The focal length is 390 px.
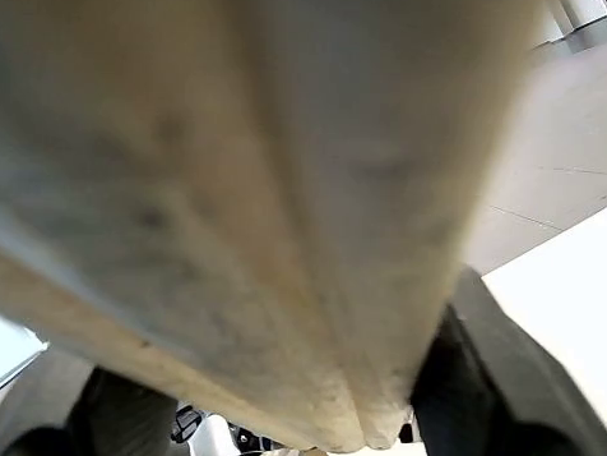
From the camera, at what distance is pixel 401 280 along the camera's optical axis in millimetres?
51

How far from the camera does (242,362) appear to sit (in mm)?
62

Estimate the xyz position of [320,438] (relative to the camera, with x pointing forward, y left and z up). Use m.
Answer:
(0.089, -0.004, -0.048)

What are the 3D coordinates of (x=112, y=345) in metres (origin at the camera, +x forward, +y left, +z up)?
(0.055, 0.027, -0.017)

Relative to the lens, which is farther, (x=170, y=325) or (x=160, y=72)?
(x=170, y=325)

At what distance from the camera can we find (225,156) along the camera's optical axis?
3.7cm

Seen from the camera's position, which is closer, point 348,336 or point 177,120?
point 177,120

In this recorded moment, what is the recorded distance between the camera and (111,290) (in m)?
0.048

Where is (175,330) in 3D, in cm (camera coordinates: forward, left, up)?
(5.5, 1.8, -1.5)

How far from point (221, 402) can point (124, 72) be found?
0.060m

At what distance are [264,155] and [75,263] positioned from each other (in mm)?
26

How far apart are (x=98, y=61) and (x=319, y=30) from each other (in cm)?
1.9

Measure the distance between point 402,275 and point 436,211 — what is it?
0.010m

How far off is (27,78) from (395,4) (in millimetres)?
31

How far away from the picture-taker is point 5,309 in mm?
47

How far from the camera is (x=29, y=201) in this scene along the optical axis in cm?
3.9

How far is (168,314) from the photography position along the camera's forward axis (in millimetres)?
52

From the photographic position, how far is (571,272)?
1.829ft

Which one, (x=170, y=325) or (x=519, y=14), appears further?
(x=170, y=325)

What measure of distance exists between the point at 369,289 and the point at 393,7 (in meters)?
0.033

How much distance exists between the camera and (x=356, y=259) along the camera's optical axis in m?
0.047
